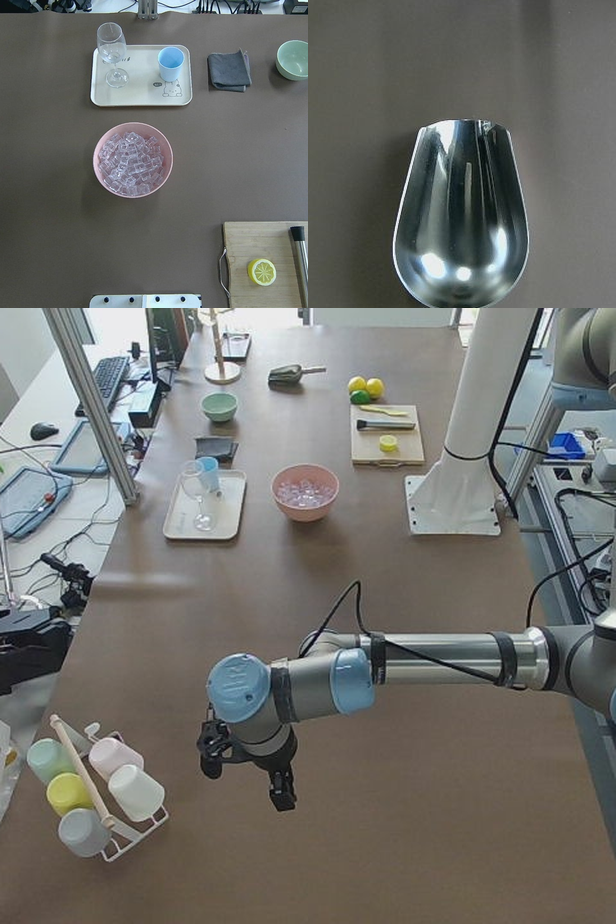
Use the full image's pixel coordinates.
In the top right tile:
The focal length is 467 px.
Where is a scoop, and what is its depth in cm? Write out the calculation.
Location: (463, 236)
Edges: (395, 267), (524, 267)
Apparent span = 524 − 395 = 129 px
Physical span ≈ 9.1 cm
Distance from the camera = focal length × physical span ÷ apparent span = 467 × 9.1 ÷ 129 = 32.9 cm
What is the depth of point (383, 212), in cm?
37.1
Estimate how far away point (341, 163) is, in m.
0.373
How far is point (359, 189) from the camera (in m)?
0.372
